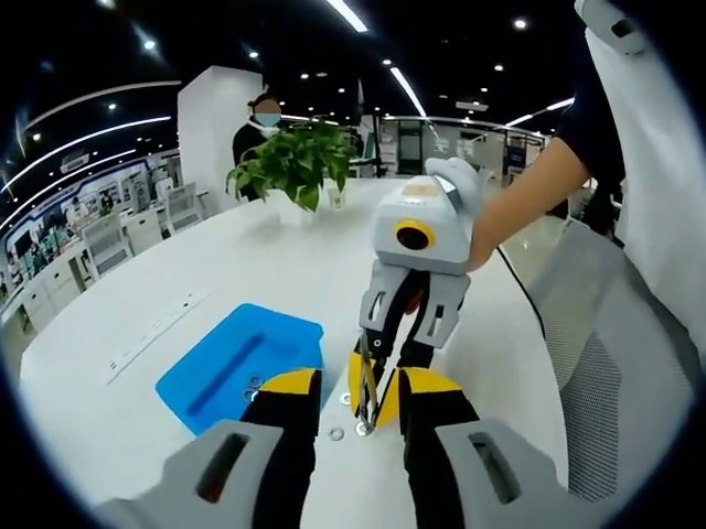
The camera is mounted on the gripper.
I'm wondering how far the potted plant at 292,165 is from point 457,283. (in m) 0.55 metres
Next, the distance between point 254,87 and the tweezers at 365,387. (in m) 4.06 metres
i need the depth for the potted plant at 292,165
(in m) 0.57 metres
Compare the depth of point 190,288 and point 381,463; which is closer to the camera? point 381,463
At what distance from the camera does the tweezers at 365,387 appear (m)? 0.14 metres
